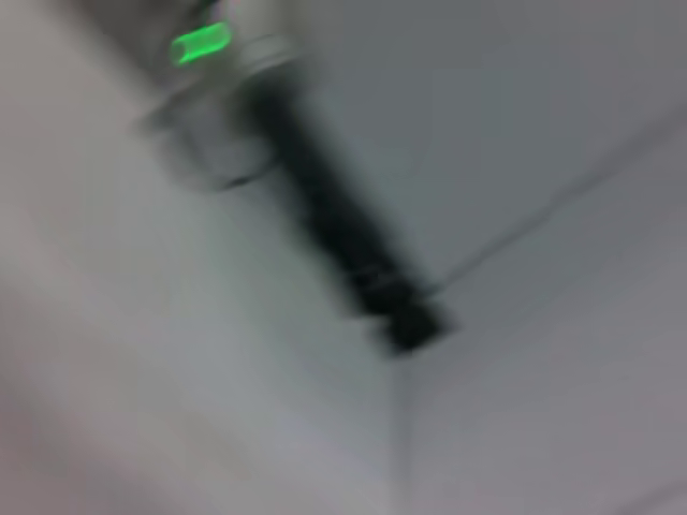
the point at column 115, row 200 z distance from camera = 53.8 centimetres
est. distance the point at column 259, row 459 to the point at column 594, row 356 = 28.9 centimetres
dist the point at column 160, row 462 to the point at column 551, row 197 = 54.7 centimetres
